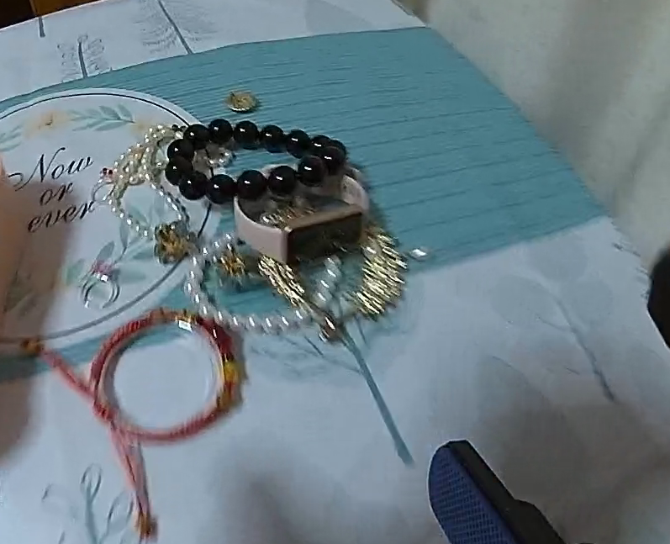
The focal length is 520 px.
- Where in the image do you see a pink-strapped watch, and how far from the camera (in cm)? Write 'null' for anything that's not in the picture.
- (308, 226), 23.2 centimeters
- Can you tell how far the small gold pendant at (240, 102) is from the camera? Write 'null' for anything that's not in the picture.
- 31.8 centimeters
- What's the camera's distance to the worktop at (505, 369)? Write 'null' for anything that's not in the picture.
- 23.8 centimeters
